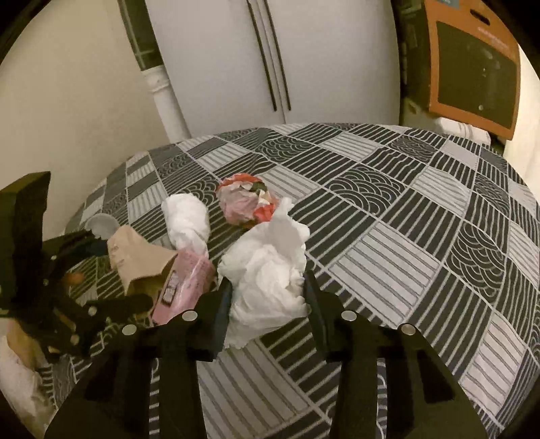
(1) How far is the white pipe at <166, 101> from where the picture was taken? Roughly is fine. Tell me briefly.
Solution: The depth is 801 millimeters.
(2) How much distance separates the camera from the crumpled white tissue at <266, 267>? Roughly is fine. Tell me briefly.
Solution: Estimated at 103 millimeters.
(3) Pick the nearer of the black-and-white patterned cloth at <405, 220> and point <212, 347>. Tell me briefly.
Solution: Point <212, 347>, I think.
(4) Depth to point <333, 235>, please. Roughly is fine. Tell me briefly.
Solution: Depth: 177 millimeters.
